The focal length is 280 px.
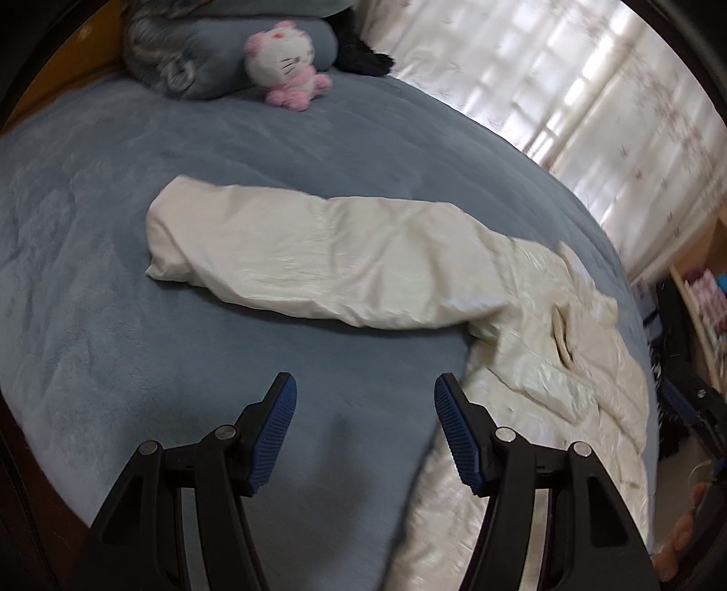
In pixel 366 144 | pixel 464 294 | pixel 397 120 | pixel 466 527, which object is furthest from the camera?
pixel 397 120

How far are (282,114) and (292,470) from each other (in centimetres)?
57.7

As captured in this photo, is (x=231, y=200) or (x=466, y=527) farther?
(x=231, y=200)

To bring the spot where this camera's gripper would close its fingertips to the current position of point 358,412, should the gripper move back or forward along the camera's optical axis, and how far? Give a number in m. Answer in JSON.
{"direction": "forward", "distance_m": 0.086}

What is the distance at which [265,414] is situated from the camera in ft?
0.28

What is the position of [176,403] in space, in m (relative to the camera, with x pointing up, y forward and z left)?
(-0.067, 0.159, 0.131)

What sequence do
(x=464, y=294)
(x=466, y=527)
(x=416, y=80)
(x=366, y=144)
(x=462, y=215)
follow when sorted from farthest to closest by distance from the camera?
(x=416, y=80), (x=366, y=144), (x=462, y=215), (x=464, y=294), (x=466, y=527)

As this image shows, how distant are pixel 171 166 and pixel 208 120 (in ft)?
0.57

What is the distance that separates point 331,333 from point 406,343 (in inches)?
2.94

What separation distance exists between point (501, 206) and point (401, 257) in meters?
0.41

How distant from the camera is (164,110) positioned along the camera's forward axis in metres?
0.35

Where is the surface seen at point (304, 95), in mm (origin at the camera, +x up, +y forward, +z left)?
(455, 466, 123)

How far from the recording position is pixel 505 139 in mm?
1016

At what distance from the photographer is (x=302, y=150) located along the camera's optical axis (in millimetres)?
391

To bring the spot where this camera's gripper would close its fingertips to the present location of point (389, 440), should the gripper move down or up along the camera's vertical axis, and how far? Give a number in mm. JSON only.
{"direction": "down", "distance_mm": 73}

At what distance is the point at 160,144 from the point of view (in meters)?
0.30

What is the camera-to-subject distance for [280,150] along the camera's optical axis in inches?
14.70

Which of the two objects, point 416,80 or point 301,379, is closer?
point 301,379

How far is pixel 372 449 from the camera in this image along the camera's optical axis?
203 mm

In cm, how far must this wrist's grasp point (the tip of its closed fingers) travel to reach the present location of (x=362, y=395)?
10.2

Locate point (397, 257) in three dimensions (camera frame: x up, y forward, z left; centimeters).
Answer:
(5.0, 27.3, -3.4)

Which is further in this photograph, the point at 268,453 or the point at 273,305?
the point at 273,305

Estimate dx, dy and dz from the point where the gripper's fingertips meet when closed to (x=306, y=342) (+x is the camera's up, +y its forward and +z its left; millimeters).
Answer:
(6, 102, 46)

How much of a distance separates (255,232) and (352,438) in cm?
19.4

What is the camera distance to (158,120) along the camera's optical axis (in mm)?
328

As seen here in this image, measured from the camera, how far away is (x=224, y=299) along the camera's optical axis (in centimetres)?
21.0

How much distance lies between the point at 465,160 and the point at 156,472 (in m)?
0.76
